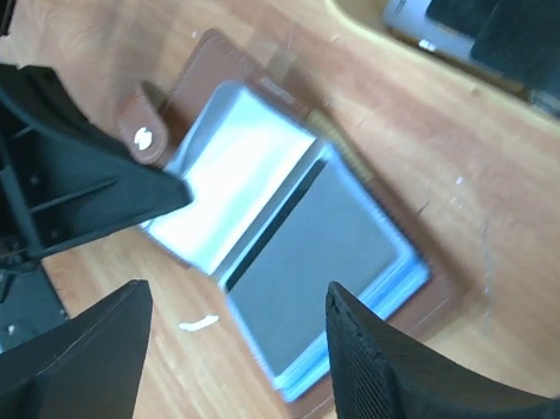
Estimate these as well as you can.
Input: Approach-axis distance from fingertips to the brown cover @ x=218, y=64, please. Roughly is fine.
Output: 4 in
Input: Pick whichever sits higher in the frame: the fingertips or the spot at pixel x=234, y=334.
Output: the fingertips
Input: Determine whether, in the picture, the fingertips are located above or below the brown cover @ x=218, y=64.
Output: below
